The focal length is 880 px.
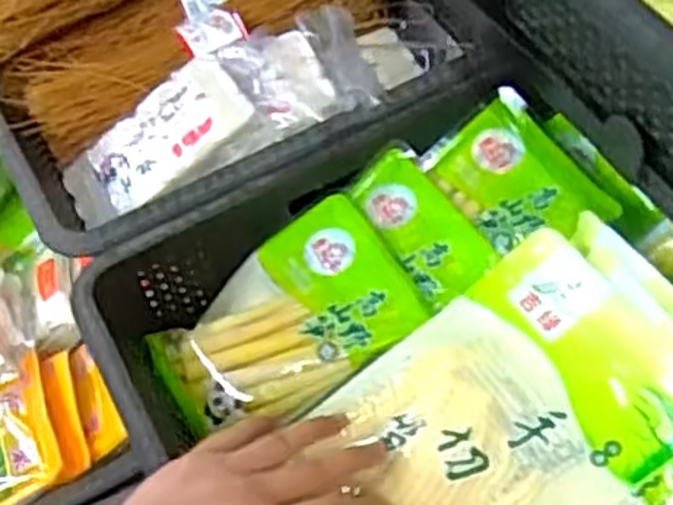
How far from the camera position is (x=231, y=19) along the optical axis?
0.724 meters

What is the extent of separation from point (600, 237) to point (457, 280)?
8.8 centimetres

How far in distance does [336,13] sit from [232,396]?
0.323 meters

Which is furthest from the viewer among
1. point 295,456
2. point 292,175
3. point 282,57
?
point 282,57

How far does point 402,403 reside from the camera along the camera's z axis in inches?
20.72

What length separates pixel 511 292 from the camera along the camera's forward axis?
0.539 meters

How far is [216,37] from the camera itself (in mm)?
707

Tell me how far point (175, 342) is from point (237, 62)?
0.720ft

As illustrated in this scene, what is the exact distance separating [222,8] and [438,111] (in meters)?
0.221

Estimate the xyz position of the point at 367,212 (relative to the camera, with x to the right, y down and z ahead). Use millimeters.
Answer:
(19, -27, 608)

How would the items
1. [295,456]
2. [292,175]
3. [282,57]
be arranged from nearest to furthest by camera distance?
[295,456] < [292,175] < [282,57]

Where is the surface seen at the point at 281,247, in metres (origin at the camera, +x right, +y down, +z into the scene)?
(-0.039, -0.004, 0.603)

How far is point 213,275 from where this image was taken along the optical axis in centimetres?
60.5

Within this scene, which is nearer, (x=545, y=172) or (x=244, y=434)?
(x=244, y=434)

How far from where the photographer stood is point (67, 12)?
2.276ft

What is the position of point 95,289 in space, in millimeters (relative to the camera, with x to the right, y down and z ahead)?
(-158, 24, 561)

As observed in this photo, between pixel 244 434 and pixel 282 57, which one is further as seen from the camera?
pixel 282 57

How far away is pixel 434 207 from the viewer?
1.979 ft

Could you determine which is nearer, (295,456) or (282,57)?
(295,456)

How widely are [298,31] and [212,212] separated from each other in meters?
0.170

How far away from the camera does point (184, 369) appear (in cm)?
58.1

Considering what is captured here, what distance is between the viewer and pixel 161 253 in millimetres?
577

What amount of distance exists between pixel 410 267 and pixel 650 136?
0.662 ft
